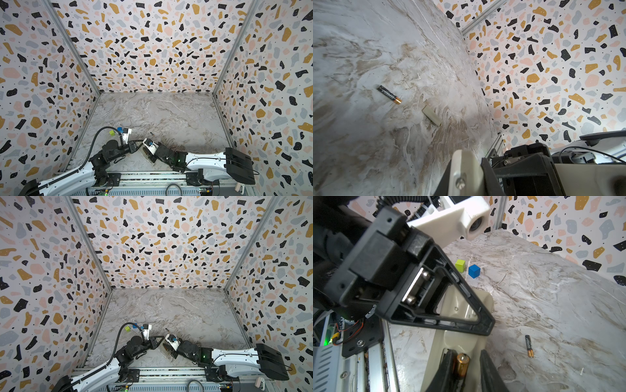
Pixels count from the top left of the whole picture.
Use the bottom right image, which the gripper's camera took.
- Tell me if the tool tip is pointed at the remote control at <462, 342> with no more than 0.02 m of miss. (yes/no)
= Yes.
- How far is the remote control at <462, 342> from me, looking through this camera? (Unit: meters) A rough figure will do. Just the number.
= 0.10
